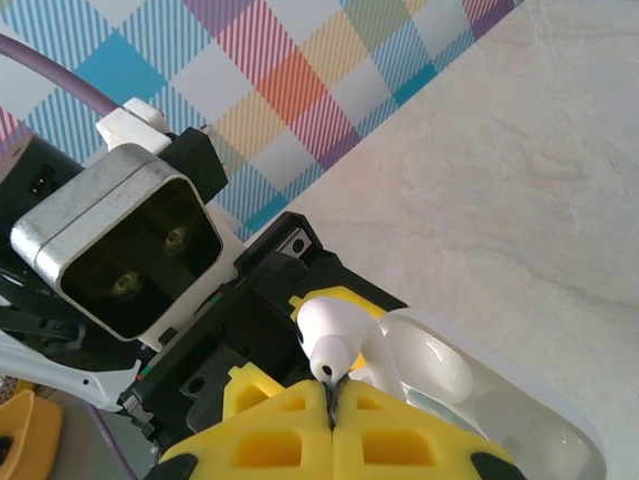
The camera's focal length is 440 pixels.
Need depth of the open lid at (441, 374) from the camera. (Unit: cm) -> 11
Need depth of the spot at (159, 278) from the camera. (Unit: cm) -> 13
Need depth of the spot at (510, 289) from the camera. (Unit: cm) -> 44
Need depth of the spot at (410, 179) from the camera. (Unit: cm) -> 60
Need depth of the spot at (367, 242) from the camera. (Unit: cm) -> 58
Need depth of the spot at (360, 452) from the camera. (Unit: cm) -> 6
